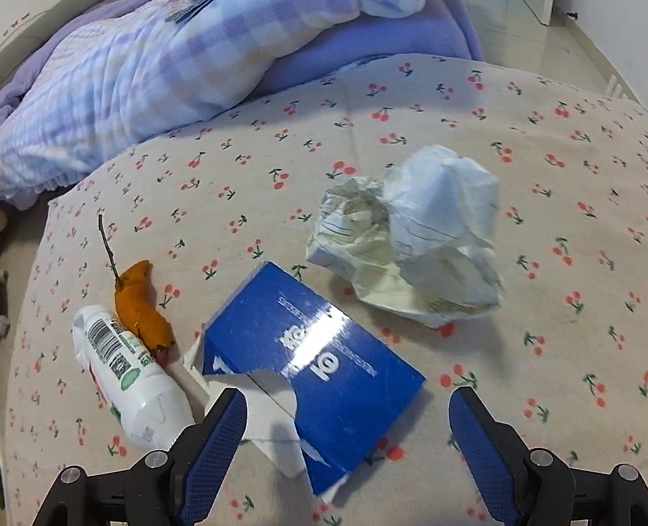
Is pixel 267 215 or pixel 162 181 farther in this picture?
pixel 162 181

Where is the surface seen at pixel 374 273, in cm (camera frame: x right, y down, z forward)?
(2.1, 0.4, 13.6)

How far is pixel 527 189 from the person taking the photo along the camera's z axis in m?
0.172

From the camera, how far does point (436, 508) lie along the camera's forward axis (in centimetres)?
10.2

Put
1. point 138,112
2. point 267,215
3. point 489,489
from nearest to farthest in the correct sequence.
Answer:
point 489,489 < point 267,215 < point 138,112

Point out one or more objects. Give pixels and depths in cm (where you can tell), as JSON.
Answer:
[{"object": "stem", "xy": [108, 250]}, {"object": "torn blue carton", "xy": [315, 357], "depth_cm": 12.6}, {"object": "squashed white bottle", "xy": [128, 380], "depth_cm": 12.6}, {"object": "cherry-print bed sheet", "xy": [587, 411], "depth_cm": 10.5}, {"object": "crumpled paper wad", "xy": [421, 236], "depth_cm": 9.6}]

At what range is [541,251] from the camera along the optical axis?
151 mm

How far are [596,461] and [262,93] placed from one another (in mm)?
352

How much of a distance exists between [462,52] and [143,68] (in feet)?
0.970

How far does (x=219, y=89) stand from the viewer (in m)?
0.241

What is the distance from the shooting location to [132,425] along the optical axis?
0.383 feet

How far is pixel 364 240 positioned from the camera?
5.32 inches

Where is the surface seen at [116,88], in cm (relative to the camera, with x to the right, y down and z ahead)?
(-25.3, -22.0, 30.1)

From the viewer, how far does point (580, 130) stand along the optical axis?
188 mm

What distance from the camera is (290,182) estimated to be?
0.206 metres

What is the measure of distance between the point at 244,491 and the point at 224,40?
0.920 feet

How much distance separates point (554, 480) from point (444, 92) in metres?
0.253

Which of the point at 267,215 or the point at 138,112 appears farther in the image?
the point at 138,112
